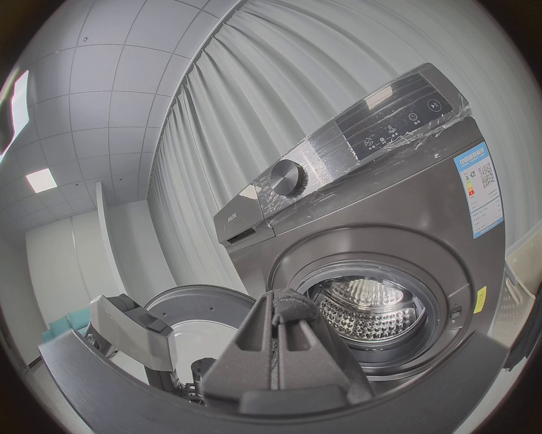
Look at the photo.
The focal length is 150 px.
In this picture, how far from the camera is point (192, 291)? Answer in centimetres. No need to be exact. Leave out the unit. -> 30
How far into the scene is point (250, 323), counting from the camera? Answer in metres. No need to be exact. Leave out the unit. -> 0.06
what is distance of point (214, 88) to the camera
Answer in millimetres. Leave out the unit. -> 1031
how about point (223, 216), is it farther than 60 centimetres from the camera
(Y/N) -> N.
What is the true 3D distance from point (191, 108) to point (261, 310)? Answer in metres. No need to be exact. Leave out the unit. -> 1.99
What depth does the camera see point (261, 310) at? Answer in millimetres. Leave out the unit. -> 73
